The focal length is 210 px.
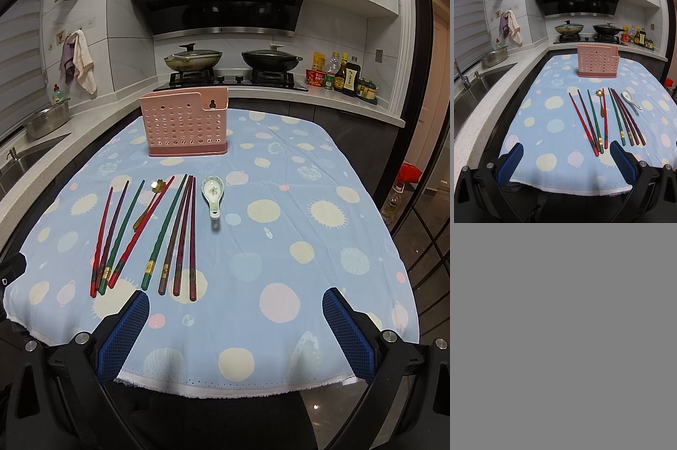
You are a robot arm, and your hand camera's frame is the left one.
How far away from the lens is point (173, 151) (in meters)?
0.456

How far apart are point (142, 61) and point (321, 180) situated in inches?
50.20

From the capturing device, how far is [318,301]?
0.709ft

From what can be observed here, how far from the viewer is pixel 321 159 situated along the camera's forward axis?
45.2cm

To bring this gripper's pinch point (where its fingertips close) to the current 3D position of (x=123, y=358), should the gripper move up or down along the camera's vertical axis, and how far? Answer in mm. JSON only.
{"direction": "down", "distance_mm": 18}

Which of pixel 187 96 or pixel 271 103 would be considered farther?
pixel 271 103

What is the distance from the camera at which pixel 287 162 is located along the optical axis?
0.431m

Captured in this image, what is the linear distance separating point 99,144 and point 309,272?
27.73 inches

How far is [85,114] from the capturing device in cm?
73.9

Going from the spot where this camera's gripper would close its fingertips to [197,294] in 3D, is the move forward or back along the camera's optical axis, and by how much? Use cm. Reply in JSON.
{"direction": "forward", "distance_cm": 10.2}

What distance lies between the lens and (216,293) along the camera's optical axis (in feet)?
0.756

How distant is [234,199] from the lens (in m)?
0.344

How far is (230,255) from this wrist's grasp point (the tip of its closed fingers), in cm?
13.9

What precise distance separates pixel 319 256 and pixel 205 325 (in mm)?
169

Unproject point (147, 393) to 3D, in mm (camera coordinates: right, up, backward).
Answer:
(-77, -160, -148)

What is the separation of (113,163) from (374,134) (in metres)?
1.130

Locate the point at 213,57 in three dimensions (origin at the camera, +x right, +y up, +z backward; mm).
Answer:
(-73, 875, -869)

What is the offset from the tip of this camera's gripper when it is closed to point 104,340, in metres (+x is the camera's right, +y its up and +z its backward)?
(-0.057, -0.004, 0.062)

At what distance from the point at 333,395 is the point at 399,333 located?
120 millimetres

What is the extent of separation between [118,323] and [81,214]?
0.342 m

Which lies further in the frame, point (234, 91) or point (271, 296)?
point (234, 91)

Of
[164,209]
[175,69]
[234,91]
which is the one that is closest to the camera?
[164,209]

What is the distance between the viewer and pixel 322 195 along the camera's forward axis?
35.3 cm

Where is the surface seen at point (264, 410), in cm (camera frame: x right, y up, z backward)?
(3.3, -16.9, -13.8)

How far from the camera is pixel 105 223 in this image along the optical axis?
316 mm

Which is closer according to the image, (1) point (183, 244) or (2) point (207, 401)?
(2) point (207, 401)

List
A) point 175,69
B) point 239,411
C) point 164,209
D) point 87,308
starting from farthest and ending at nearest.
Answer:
point 175,69 → point 164,209 → point 87,308 → point 239,411
